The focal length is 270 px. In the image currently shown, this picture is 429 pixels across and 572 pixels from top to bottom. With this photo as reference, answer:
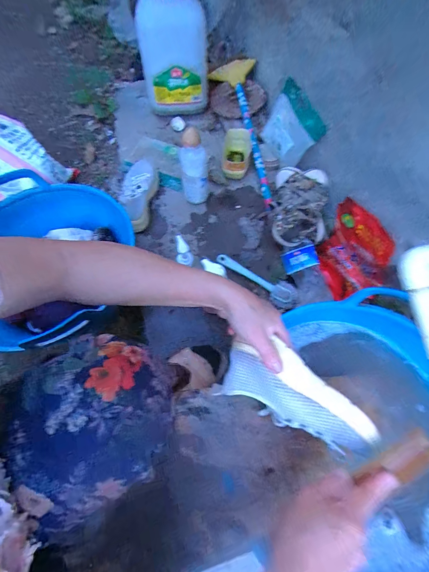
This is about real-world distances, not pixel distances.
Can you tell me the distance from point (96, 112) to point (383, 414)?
50.51 inches

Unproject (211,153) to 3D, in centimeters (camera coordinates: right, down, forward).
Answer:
(-0.9, -44.0, 88.1)

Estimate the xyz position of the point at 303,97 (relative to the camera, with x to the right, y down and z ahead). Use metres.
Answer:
(0.237, -0.502, 0.708)

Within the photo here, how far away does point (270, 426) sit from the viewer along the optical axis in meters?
0.360

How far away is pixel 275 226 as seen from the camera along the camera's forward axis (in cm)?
59.1

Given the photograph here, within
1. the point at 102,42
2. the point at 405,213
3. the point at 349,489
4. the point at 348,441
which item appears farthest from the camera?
the point at 102,42

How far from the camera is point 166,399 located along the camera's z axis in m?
0.211

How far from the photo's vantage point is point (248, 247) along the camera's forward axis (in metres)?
0.692

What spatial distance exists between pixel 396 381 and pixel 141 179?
73.3 centimetres

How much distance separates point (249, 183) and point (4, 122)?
27.73 inches

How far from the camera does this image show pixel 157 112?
0.908m

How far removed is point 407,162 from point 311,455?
52.2 centimetres

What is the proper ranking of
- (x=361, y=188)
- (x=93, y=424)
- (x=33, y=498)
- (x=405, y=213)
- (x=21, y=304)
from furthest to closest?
(x=361, y=188) → (x=405, y=213) → (x=21, y=304) → (x=33, y=498) → (x=93, y=424)

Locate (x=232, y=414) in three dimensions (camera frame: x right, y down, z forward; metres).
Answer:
(0.024, 0.168, 0.346)

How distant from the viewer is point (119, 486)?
19.8 cm

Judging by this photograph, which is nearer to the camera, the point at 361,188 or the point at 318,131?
the point at 361,188

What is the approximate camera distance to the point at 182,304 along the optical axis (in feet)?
1.018

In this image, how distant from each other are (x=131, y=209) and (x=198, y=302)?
0.451 meters

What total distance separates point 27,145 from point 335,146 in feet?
2.695

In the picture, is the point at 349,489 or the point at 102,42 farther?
the point at 102,42

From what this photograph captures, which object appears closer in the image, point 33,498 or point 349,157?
point 33,498

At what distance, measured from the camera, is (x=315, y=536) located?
24.2 centimetres

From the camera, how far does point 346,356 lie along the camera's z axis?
46.8cm
